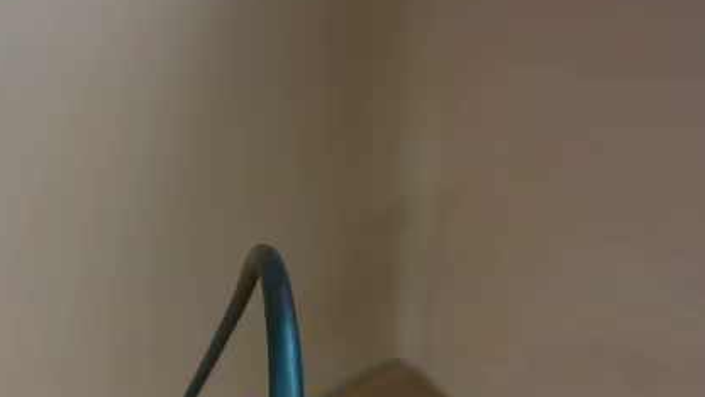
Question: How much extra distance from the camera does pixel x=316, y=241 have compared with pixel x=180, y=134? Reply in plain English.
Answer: That's about 132 mm.

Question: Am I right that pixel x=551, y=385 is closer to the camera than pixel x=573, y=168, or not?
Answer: No

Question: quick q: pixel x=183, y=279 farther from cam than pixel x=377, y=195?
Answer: No

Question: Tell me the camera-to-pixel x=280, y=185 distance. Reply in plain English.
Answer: About 485 mm.

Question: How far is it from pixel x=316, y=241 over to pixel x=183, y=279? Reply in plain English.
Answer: It's about 137 mm.

